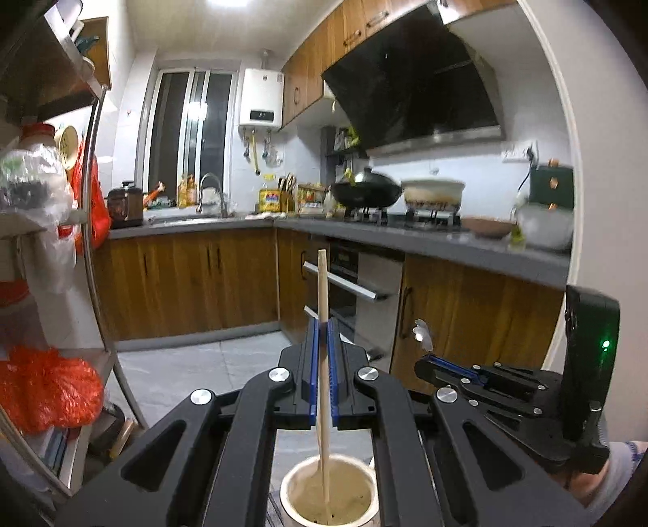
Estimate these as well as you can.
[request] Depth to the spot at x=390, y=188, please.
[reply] 1051 millimetres
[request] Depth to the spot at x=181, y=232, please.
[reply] 1282 millimetres
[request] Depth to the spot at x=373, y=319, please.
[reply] 774 millimetres
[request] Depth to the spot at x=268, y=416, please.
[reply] 60 millimetres
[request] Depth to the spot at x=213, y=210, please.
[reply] 1776 millimetres
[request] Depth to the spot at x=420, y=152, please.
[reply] 1160 millimetres
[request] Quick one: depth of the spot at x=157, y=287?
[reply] 1263 millimetres
